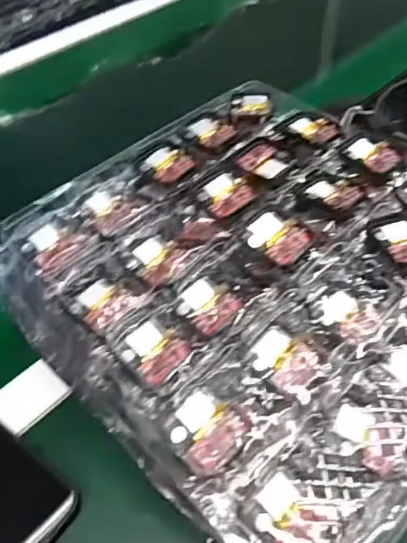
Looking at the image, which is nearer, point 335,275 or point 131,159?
point 335,275

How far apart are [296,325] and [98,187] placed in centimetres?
17.5

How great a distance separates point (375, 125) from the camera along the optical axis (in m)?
0.48

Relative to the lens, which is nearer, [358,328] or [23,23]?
[358,328]

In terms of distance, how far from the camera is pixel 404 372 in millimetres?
284

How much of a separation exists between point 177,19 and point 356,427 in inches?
34.34

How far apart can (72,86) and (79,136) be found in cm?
8.3

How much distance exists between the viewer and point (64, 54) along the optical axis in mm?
846

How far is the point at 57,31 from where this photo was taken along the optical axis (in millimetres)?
799

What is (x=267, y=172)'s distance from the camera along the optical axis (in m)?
0.36

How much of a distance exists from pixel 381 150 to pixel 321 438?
221 millimetres

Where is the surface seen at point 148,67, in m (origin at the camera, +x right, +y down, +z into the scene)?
(-0.099, -0.376, 0.939)

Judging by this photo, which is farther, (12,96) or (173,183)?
(12,96)

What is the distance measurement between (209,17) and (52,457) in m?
0.87

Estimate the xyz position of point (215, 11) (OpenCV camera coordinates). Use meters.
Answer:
(0.026, -0.516, 0.995)

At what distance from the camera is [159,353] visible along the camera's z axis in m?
0.30

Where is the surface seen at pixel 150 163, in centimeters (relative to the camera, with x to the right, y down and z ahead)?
(-3.7, -7.9, 37.4)

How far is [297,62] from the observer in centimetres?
160.0

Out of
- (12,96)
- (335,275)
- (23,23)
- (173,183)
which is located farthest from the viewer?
(12,96)

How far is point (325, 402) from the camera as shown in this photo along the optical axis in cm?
27.0

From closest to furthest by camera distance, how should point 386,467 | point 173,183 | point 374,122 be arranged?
point 386,467 → point 173,183 → point 374,122

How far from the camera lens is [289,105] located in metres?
0.41

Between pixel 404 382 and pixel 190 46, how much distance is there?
33.71 inches
